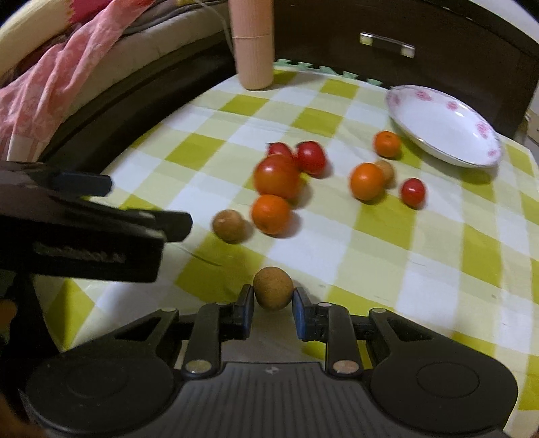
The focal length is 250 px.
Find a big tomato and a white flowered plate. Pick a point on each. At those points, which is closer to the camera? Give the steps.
Big tomato: pixel (277, 175), depth ≈ 20.4 cm
White flowered plate: pixel (443, 125), depth ≈ 28.4 cm
Depths: 20.4 < 28.4
Closer: big tomato
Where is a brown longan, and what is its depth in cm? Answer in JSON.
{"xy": [272, 286], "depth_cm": 13.8}
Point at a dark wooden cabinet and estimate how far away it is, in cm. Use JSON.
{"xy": [421, 43], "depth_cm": 26.5}
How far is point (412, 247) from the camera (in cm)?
20.0
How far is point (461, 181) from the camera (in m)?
0.24
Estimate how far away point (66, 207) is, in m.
0.07
